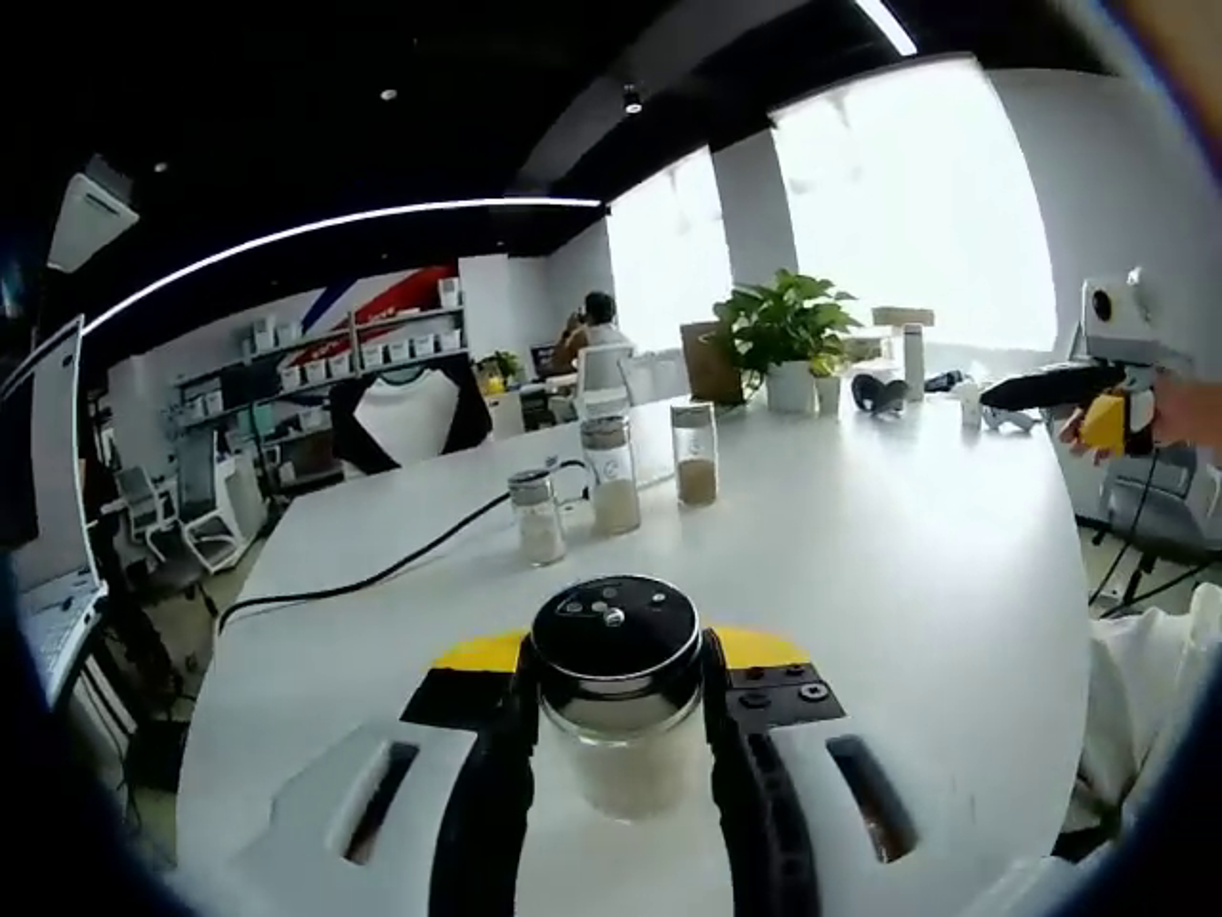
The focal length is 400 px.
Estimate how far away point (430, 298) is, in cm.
437.0
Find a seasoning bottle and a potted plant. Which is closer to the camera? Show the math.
Seasoning bottle: at (531, 495), depth ≈ 36.8 cm
Potted plant: at (778, 333), depth ≈ 87.5 cm
Comparison: 36.8 < 87.5
Closer to the camera: seasoning bottle
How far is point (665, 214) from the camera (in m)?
3.264
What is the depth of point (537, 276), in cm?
505.0
